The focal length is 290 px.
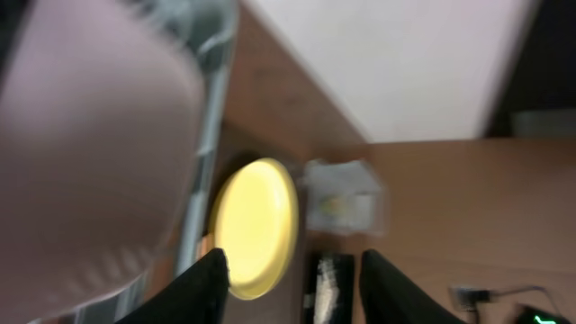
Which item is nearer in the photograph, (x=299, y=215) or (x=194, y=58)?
(x=194, y=58)

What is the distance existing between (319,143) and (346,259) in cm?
32.7

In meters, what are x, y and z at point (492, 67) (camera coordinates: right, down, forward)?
(0.405, -0.191, 0.579)

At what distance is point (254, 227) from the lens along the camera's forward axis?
43.2cm

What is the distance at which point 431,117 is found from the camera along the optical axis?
852 mm

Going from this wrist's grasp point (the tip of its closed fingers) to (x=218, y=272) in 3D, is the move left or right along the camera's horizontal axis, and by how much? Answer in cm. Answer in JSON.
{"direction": "left", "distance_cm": 2.2}

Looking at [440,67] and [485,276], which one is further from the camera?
[485,276]

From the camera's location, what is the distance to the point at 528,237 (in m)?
0.90

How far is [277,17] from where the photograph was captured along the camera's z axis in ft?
1.52

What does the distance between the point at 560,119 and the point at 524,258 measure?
466 millimetres

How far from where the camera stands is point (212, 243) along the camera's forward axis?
0.35 metres

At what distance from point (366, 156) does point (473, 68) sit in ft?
1.82

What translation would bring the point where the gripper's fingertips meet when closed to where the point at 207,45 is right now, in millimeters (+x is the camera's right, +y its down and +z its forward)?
(-66, -128, 141)

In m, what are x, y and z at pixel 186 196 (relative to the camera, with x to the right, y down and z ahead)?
(-0.073, 0.024, 0.205)

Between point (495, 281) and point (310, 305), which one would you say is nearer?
point (310, 305)

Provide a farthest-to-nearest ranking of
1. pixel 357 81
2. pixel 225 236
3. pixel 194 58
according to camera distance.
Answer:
pixel 357 81
pixel 225 236
pixel 194 58

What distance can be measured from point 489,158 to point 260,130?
898 millimetres

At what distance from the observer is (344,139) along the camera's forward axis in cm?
85.5

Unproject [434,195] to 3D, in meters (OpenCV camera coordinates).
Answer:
(0.506, 0.117, 1.025)

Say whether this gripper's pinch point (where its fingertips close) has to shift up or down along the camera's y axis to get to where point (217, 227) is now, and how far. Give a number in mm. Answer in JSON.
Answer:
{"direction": "down", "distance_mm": 45}

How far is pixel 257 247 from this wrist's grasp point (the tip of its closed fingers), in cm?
35.9

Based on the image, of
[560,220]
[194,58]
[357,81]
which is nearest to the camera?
[194,58]

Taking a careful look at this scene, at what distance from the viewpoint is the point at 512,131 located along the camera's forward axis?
0.98 m

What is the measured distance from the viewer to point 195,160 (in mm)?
211

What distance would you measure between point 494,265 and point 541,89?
54.2cm

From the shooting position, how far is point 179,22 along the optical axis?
0.811 ft

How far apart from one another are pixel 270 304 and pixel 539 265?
34.99 inches
